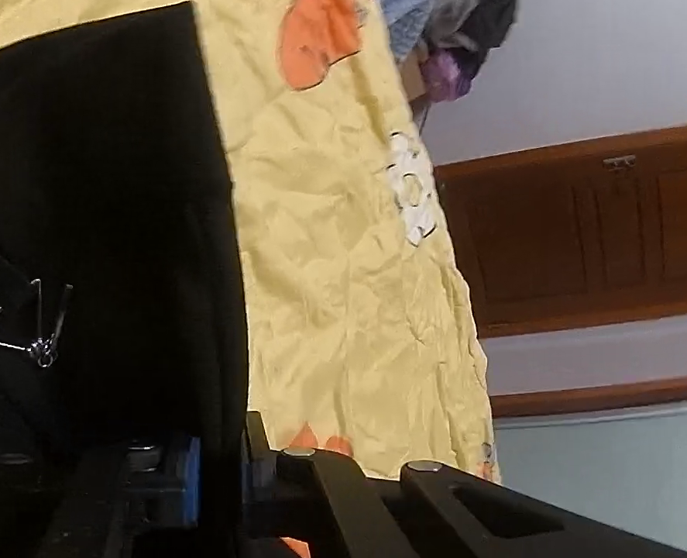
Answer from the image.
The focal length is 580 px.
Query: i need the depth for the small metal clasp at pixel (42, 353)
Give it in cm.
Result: 14.5 cm
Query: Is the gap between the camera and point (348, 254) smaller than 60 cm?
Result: yes
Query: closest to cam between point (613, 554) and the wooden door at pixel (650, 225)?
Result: point (613, 554)
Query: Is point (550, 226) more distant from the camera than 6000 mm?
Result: no
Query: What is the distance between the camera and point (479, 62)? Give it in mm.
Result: 2041 mm
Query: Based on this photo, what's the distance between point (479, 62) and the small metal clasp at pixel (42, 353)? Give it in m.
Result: 2.158 m
